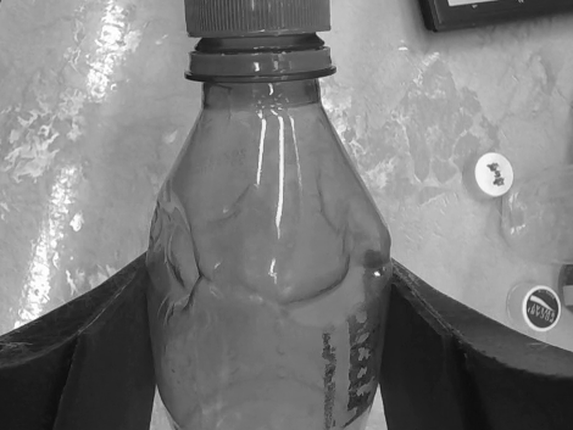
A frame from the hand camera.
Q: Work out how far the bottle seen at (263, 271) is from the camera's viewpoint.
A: Approx. 0.094 meters.
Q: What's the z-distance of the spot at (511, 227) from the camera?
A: Approx. 0.314 meters.
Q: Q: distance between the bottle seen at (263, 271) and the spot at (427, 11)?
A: Approx. 0.269 meters.
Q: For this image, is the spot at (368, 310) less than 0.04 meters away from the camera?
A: Nope.
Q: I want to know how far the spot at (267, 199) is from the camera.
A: Approx. 0.095 meters.
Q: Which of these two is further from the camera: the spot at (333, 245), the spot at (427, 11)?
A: The spot at (427, 11).
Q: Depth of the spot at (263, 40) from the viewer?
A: Approx. 0.090 meters.
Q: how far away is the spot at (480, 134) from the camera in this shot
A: Approx. 0.323 meters.
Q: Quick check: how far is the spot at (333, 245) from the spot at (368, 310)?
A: Approx. 0.019 meters.
